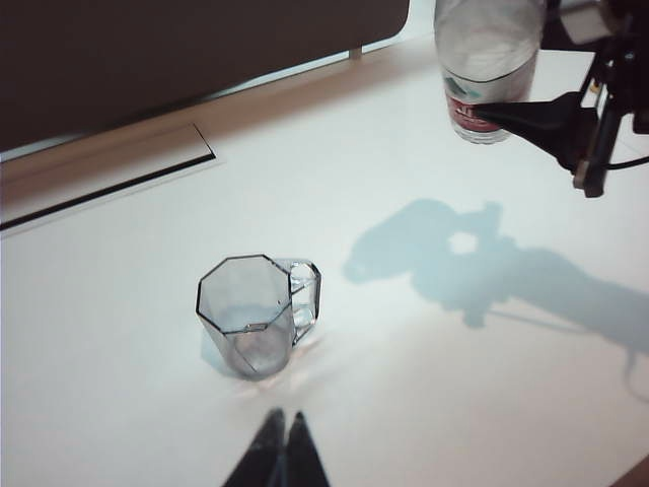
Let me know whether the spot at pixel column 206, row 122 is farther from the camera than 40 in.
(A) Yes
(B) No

B

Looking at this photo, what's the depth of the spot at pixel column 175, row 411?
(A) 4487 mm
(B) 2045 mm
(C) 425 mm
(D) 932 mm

C

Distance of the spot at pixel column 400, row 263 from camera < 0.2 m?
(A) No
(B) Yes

A

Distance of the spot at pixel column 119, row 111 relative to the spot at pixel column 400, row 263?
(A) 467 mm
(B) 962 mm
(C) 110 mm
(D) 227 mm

A

